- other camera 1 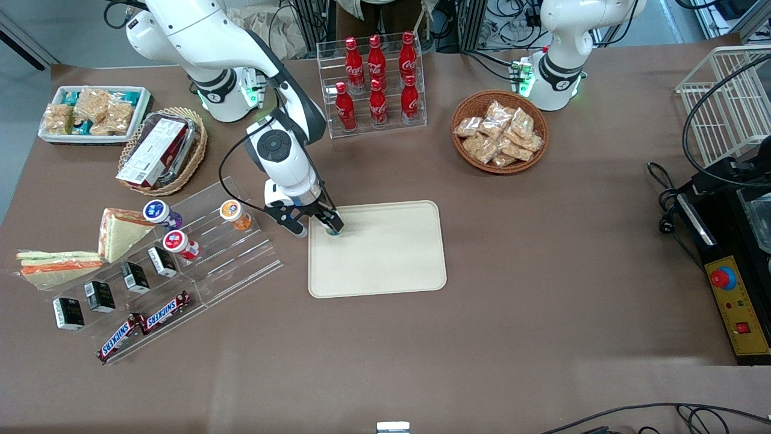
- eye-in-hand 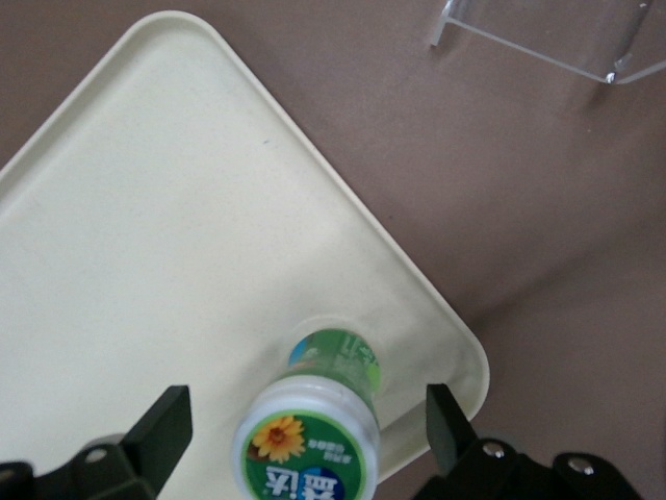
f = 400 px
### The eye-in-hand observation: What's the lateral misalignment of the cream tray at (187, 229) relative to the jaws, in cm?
Should be 7.5 cm left.

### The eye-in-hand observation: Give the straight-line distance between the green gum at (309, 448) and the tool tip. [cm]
2.2 cm.

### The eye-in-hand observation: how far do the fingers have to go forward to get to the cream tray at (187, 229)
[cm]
7.7 cm more.

